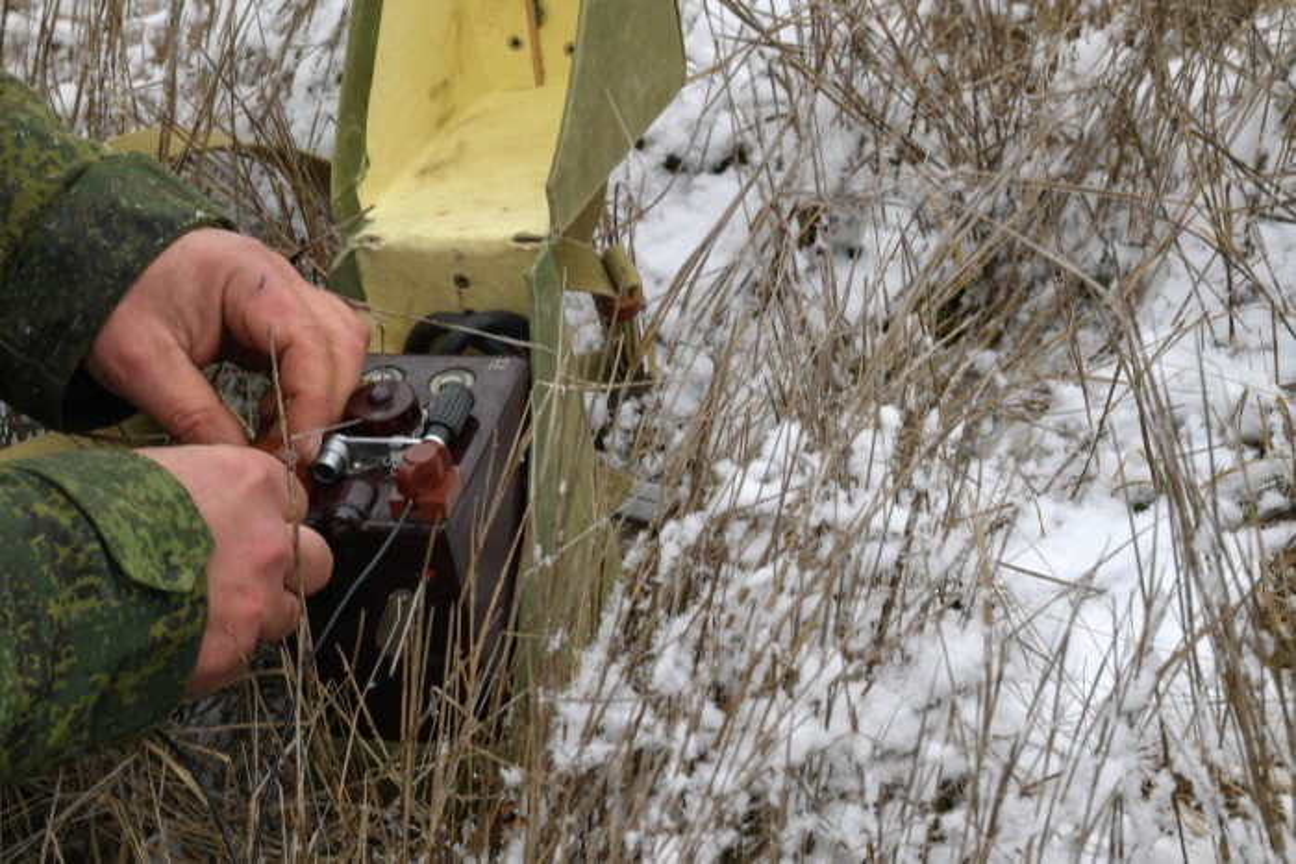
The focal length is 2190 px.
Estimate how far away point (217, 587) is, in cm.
99.2
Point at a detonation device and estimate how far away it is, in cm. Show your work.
Position in the image: (421, 537)
Edge pixels: (398, 737), (443, 356)
Size in pixels = sqrt((443 - 398)**2 + (737 - 356)**2) = 384 px
Real size ~ 19.0 cm
Distance = focal length * real size / size in pixels = 2190 * 19.0 / 384 = 108.4 cm
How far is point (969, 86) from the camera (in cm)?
149.2
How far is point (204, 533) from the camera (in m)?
0.98
